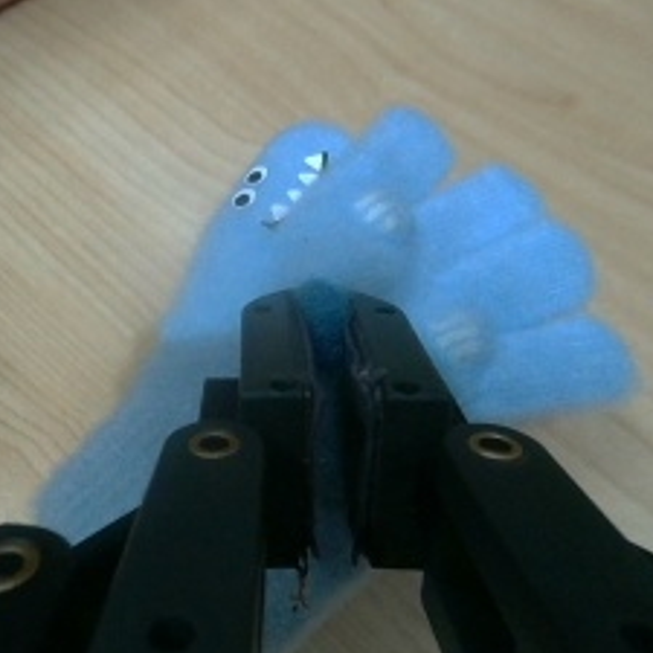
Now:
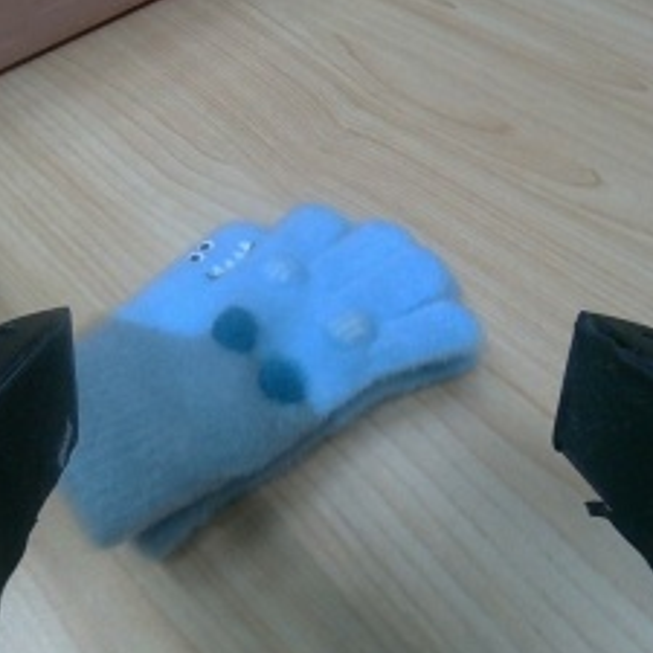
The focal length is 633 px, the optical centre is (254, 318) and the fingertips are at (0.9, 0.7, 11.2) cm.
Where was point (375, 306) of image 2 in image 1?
[496, 309]
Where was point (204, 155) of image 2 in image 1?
[228, 134]
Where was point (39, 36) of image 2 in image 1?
out of view
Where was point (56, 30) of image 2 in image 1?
out of view
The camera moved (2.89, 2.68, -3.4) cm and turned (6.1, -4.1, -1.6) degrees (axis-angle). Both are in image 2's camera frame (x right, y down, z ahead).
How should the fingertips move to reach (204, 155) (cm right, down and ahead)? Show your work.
In image 1: (228, 134)
Lens distortion: small
Without the rotation = (228, 134) rotated by (-6.1, 4.1, 1.6) degrees = (278, 205)
Parallax in x = 278 − 204 = 74 px
Pixels from centre = 278 − 254 = 24 px
Depth = (focal length × move right − pixels from centre × move ahead) ÷ parallax = (633 × 2.89 − 24 × (-3.4)) ÷ 74 = (1829.37 − (-81.6)) ÷ 74 = 1910.97 ÷ 74 = 25.8 cm
Right of the camera = (x − centre x) × depth ÷ focal length = (204 − 254) × 25.8 ÷ 633 = -2.0 cm
Down from the camera = (y − centre y) × depth ÷ focal length = (155 − 318) × 25.8 ÷ 633 = -6.6 cm
From the fingertips = (right, down, depth) − fingertips = (-2.0, -6.6, 25.8) − (0.9, 0.7, 11.2) = (-2.9, -7.3, 14.6) cm
Would the fingertips close on that exact spot? no
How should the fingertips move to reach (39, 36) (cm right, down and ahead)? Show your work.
In image 1: out of view, so can't triangulate
Estimated depth ≈ 29.6 cm
Right of the camera = (x − centre x) × depth ÷ focal length = (39 − 254) × 29.6 ÷ 633 = -10.1 cm
Down from the camera = (y − centre y) × depth ÷ focal length = (36 − 318) × 29.6 ÷ 633 = -13.2 cm
From the fingertips = (right, down, depth) − fingertips = (-10.1, -13.2, 29.6) − (0.9, 0.7, 11.2) = (-11.0, -13.9, 18.4) cm
Would the fingertips close on that exact spot? no
